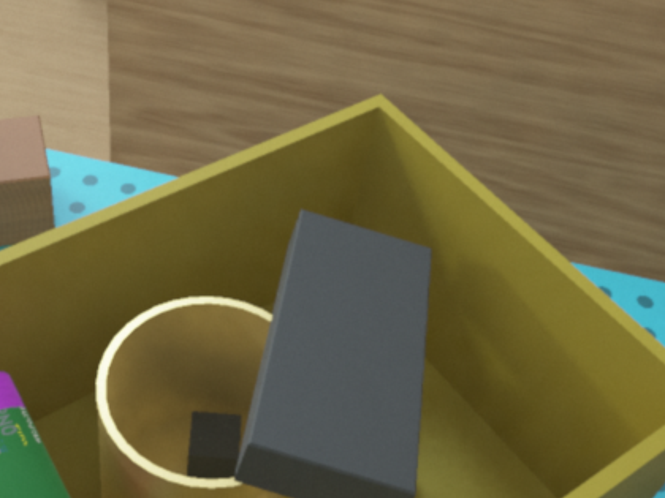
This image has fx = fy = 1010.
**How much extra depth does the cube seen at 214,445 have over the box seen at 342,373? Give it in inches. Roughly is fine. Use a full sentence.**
Seen from the camera, the cube seen at 214,445 lies further off than the box seen at 342,373 by about 3 inches.

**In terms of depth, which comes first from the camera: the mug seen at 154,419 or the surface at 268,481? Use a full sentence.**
Between the surface at 268,481 and the mug seen at 154,419, the nearer to the camera turns out to be the surface at 268,481.

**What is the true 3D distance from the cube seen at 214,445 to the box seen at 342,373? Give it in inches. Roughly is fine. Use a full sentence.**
Measured in 3D, the distance from the cube seen at 214,445 to the box seen at 342,373 is 4 inches.

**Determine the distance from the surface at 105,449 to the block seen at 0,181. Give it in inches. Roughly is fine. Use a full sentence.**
A string stretched from the surface at 105,449 to the block seen at 0,181 would measure 7 inches.

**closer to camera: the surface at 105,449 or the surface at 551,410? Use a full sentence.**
Between the surface at 551,410 and the surface at 105,449, the nearer to the camera turns out to be the surface at 105,449.

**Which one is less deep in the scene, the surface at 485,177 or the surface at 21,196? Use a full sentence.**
Of the two, the surface at 485,177 and the surface at 21,196, the one nearest the camera is the surface at 21,196.

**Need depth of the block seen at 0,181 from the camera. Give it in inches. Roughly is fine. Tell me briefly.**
The block seen at 0,181 sits 20 inches from the camera.

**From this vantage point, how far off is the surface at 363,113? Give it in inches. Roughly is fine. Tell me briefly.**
The depth at the surface at 363,113 is 18 inches.

